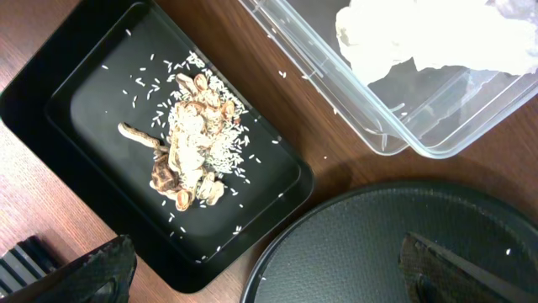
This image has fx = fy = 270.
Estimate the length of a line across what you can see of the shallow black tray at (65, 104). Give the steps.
Actual size ≈ 27.3 cm
Edge pixels: (52, 36), (257, 240)
Apparent size = √((257 − 52)² + (240 − 36)²) = 289 px
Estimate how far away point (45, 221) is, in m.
0.314
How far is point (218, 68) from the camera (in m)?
0.284
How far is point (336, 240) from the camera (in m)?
0.300
